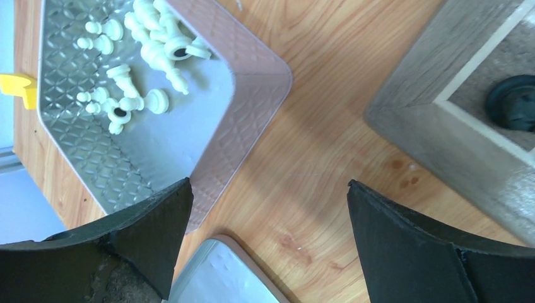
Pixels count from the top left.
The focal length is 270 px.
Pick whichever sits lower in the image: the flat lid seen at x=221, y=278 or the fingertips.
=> the flat lid seen at x=221, y=278
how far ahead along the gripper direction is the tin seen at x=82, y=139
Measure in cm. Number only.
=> 8.8
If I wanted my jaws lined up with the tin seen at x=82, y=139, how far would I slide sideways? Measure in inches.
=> 6.9 to the left
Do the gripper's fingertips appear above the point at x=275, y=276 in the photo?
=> yes
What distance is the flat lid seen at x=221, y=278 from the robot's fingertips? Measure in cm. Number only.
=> 12.9
